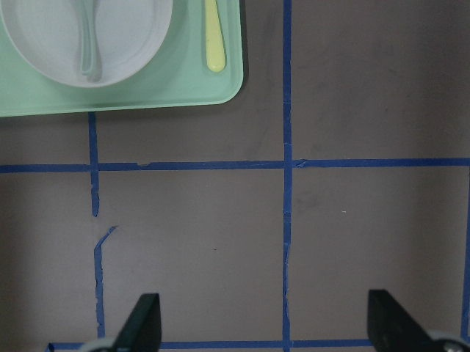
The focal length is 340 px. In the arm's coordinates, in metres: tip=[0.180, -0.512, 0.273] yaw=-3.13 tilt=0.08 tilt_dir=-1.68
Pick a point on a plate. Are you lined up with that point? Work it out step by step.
Plate: pixel (42, 28)
Spot straight below the gripper: (245, 217)
Error right in the image ~ -0.239 m
Error up in the image ~ 0.237 m
Image right, in the arm's axes = (cos(yaw), sin(yaw)) = (cos(-3.13), sin(-3.13)) = (-1.000, -0.012)
Image up, in the arm's axes = (-sin(yaw), cos(yaw)) = (0.012, -1.000)
Move = error right * image right + error up * image up = -0.239 * (-1.000, -0.012) + 0.237 * (0.012, -1.000) = (0.242, -0.234) m
Target = tip + move = (0.180, -0.512) + (0.242, -0.234) = (0.422, -0.746) m
Length of the move = sqrt(0.242**2 + (-0.234)**2) = 0.337 m
Lined up (within 0.02 m)? 0.337 >= 0.02, so no
